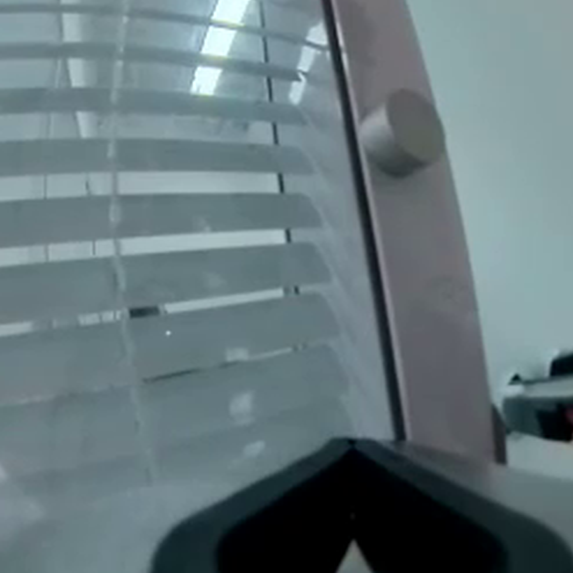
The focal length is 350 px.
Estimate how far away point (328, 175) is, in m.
0.131
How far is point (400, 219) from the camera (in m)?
0.129
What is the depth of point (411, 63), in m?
0.139
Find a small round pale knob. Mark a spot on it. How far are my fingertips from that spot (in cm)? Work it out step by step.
Where the fingertips would meet: pixel (358, 428), depth ~ 11.0 cm
Small round pale knob: pixel (397, 138), depth ~ 12.0 cm
Forward = object depth - fingertip depth = 12.0 - 11.0 = 1.0 cm
Right of the fingertips ~ 1.5 cm
Down from the fingertips ~ -10.0 cm
Total distance = sqrt(forward**2 + right**2 + down**2) = sqrt(1.0**2 + 1.5**2 + (-10.0)**2) = 10.2 cm
